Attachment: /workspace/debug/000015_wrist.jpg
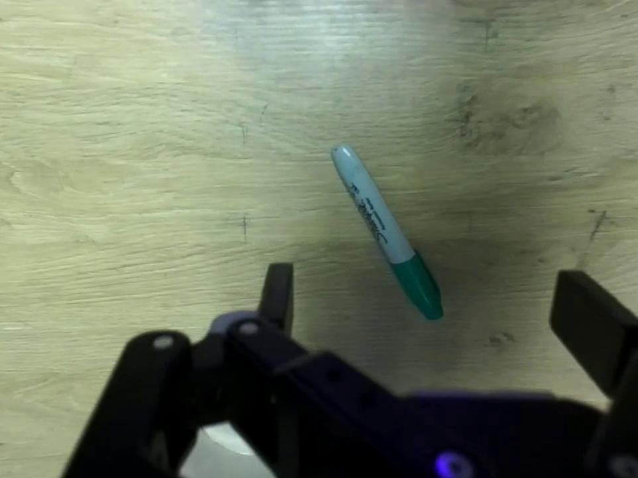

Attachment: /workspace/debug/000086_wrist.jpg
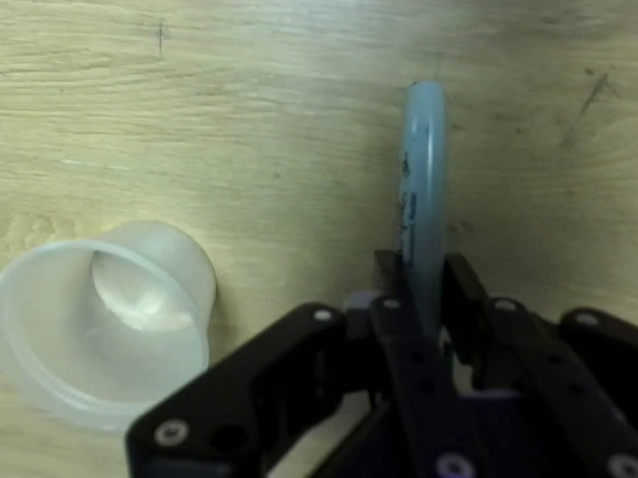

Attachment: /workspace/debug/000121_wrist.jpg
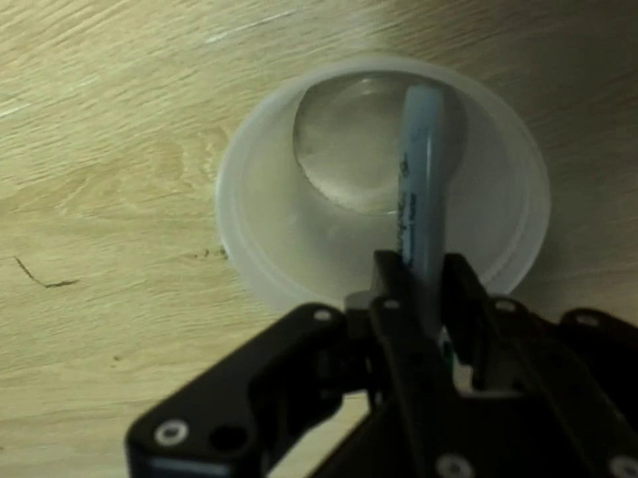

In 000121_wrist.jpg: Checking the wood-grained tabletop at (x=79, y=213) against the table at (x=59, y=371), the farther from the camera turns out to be the table.
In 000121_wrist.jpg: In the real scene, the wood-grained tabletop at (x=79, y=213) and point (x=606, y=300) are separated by 31.0 centimeters, point to point.
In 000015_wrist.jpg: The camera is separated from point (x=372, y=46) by 29.7 centimeters.
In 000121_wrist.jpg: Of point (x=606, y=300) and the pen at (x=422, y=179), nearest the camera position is the pen at (x=422, y=179).
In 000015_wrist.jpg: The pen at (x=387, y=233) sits 32.3 centimeters from the camera.
